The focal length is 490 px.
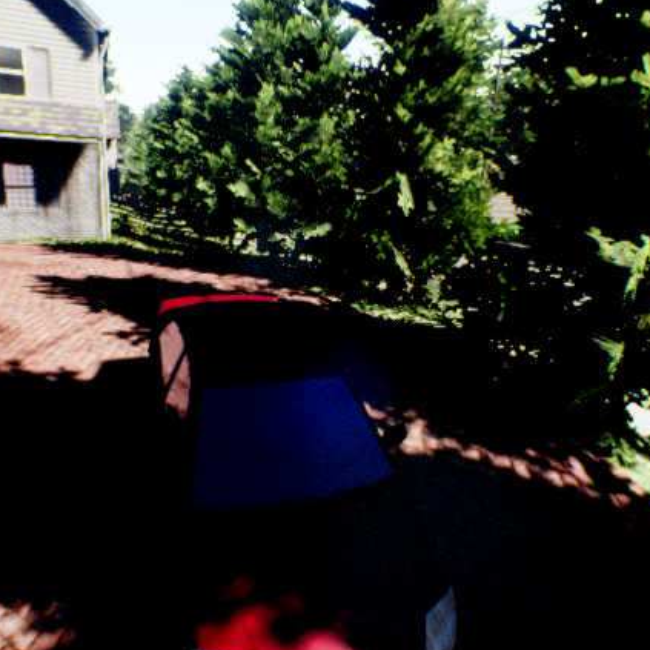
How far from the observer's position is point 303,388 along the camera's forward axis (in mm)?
4180

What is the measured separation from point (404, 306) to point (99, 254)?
8.63 metres

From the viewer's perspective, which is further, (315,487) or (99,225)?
(99,225)

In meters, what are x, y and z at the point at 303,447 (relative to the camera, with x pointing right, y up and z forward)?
(-0.18, -0.95, 3.83)

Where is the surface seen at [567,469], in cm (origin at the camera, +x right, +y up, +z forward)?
(293, -174, 614)

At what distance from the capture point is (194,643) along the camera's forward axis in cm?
283

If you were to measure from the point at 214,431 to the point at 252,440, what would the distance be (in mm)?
303

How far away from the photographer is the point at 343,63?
1519cm

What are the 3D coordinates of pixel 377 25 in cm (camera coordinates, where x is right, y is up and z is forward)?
(111, 651, 1058)

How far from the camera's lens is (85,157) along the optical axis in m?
16.3

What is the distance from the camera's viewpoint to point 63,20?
15.0 meters

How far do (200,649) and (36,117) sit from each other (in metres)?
16.9

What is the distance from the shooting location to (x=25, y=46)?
14.8m

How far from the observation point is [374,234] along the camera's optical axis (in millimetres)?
10133

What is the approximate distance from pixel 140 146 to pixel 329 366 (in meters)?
74.2

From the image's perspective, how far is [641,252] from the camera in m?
5.41

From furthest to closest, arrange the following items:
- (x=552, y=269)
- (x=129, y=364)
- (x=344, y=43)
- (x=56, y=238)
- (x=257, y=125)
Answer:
(x=257, y=125) > (x=56, y=238) > (x=344, y=43) > (x=552, y=269) > (x=129, y=364)

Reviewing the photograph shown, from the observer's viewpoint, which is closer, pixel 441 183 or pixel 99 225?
pixel 441 183

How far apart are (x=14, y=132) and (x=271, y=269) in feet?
30.3

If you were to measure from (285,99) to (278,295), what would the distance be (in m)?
7.97

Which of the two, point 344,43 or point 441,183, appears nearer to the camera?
point 441,183

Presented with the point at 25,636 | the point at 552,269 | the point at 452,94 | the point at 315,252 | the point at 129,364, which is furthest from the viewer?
the point at 315,252

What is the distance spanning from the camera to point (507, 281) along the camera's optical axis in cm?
602
